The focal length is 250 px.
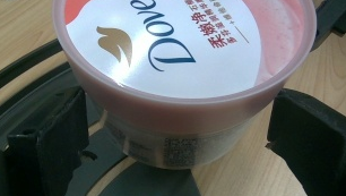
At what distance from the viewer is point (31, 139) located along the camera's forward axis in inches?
2.38

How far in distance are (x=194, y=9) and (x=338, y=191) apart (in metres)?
0.065

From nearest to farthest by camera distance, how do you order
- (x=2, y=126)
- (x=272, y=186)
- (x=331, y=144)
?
1. (x=331, y=144)
2. (x=272, y=186)
3. (x=2, y=126)

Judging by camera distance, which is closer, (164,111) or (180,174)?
(164,111)

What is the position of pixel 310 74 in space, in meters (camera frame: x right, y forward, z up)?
(0.122, 0.227, 0.021)

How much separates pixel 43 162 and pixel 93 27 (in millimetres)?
42

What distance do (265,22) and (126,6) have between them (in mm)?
45

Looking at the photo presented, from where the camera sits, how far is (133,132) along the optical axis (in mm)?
84

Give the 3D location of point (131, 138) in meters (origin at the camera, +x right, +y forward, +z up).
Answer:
(-0.015, 0.089, -0.015)

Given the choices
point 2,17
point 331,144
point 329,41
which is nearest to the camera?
point 331,144

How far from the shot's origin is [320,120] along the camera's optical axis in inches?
2.71

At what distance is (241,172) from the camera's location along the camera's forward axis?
0.586 ft

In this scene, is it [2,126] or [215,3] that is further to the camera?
[2,126]

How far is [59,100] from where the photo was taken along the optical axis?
8.2cm

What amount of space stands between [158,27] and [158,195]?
0.129 m

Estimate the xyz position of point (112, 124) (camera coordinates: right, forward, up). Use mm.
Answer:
(-22, 89, -9)

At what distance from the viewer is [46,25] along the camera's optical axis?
0.270m

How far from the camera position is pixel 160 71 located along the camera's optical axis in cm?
6.8

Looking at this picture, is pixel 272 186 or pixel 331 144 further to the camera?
pixel 272 186

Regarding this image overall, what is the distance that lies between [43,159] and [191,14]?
0.061 m

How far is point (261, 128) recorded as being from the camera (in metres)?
0.198

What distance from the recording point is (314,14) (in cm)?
8.2

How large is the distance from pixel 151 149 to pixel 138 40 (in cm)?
4.1
